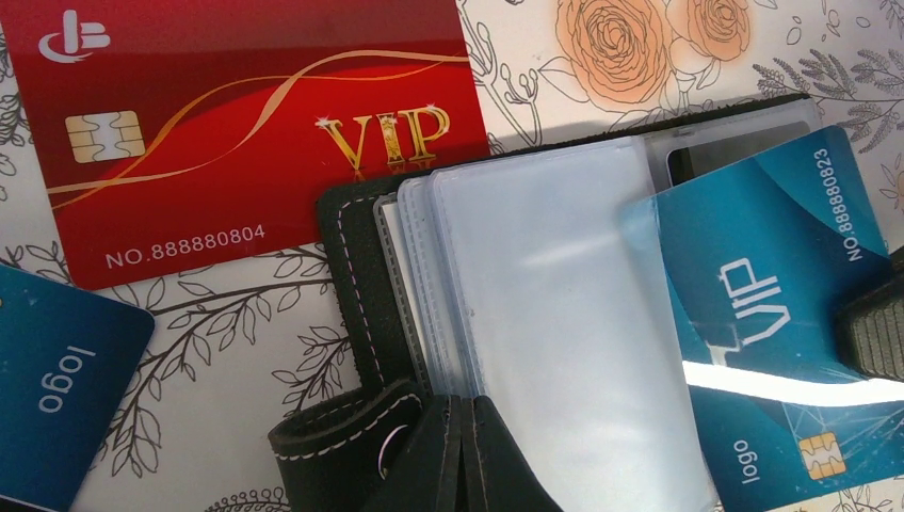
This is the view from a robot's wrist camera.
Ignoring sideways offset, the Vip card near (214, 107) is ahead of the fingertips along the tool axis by 2.0 cm.
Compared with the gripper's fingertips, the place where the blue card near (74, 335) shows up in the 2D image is higher.
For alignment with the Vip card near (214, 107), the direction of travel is left.
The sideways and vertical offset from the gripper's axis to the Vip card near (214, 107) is 4.9 cm left and 6.0 cm up.
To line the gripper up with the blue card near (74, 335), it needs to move 6.8 cm left.
